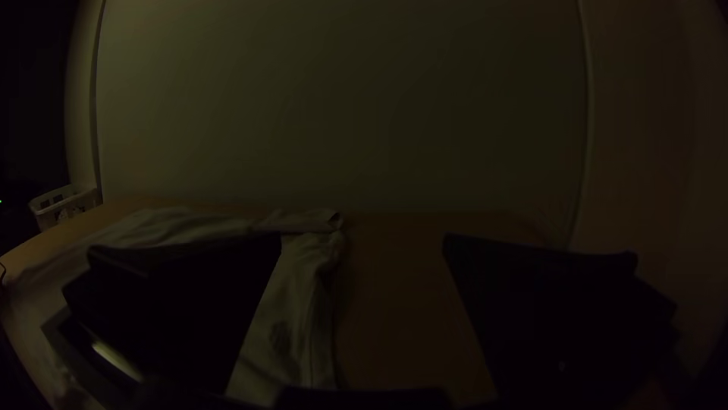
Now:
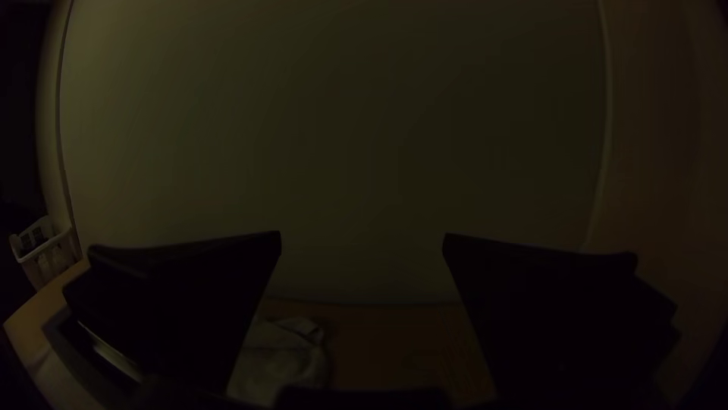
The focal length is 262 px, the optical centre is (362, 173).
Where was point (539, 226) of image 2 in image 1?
[536, 143]
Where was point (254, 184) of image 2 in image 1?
[289, 100]
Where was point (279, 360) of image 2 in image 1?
[299, 241]
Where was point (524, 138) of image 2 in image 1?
[508, 61]
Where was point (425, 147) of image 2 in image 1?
[426, 65]
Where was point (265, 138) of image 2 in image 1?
[301, 62]
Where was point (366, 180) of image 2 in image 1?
[381, 90]
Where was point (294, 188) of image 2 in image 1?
[323, 100]
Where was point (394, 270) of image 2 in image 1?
[408, 176]
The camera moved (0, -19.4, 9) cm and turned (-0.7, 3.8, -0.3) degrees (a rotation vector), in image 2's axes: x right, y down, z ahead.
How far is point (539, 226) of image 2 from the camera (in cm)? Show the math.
In image 1: (536, 143)
Lens distortion: too large to triangulate
Depth by eye ≈ 46.6 cm
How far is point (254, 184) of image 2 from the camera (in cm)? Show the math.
In image 1: (289, 100)
Lens distortion: too large to triangulate
Depth by eye ≈ 45.8 cm
